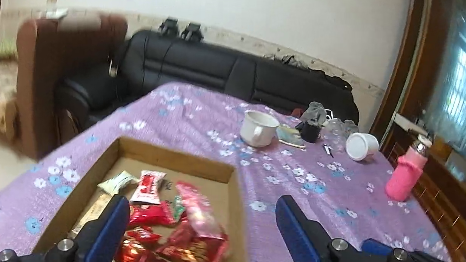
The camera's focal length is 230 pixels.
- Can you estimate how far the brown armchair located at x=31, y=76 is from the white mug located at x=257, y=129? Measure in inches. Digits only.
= 47.0
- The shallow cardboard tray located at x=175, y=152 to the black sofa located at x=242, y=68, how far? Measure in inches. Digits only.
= 50.5
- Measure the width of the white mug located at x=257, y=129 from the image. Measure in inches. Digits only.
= 3.3
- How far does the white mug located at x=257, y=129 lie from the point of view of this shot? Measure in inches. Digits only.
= 19.2
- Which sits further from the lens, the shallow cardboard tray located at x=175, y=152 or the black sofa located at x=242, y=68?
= black sofa
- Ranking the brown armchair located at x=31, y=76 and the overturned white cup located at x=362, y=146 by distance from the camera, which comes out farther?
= brown armchair
